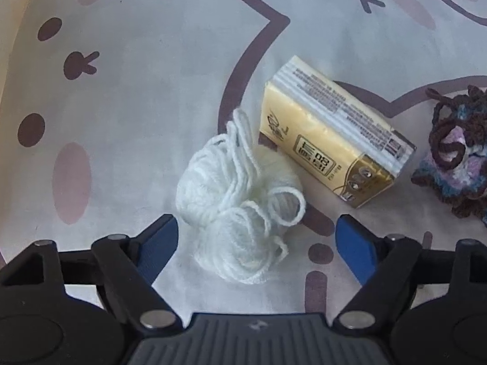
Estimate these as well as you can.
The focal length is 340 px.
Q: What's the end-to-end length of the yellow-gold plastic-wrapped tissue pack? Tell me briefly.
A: Looks like 7.3 cm.
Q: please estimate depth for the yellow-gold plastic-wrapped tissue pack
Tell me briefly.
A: Depth: 14.4 cm.
